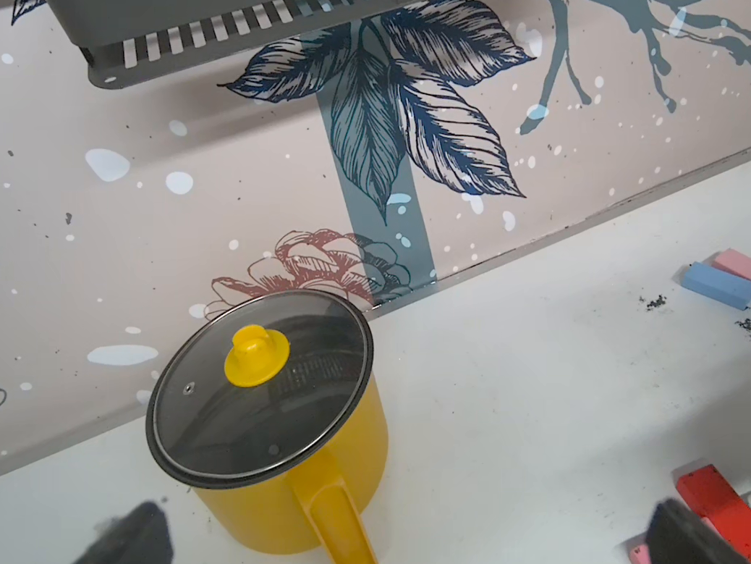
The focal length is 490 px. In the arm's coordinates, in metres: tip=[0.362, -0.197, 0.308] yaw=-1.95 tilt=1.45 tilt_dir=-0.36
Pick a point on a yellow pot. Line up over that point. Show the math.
Yellow pot: at (265, 410)
Spot straight below the gripper: below the picture
Gap right in the picture ≈ -0.125 m
Gap up in the picture ≈ 0.170 m
Picture right, in the arm's axes = (cos(yaw), sin(yaw)) = (cos(-1.95), sin(-1.95)) = (-0.370, -0.929)
Picture up, in the arm's axes = (-sin(yaw), cos(yaw)) = (0.929, -0.370)
Move = gap right × picture right + gap up × picture up = -0.125 × (-0.370, -0.929) + 0.170 × (0.929, -0.370) = (0.204, 0.053) m
Target = tip + move = (0.362, -0.197) + (0.204, 0.053) = (0.566, -0.144) m
Length of the move = √(0.204² + 0.053²) = 0.211 m
Lined up before moving (within 0.02 m)? 0.211 ≥ 0.02, so no
